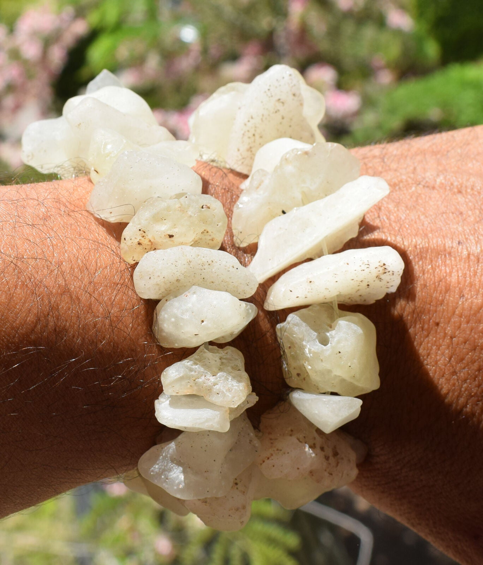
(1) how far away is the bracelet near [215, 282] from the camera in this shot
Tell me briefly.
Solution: 0.158 m or so.
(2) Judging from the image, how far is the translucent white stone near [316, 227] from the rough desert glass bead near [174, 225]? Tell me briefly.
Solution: 0.027 m or so.
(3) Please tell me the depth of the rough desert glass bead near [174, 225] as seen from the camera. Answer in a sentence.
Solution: The rough desert glass bead near [174, 225] sits about 0.159 m away.
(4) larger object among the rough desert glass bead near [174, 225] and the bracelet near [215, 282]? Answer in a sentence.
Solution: It'd be the bracelet.
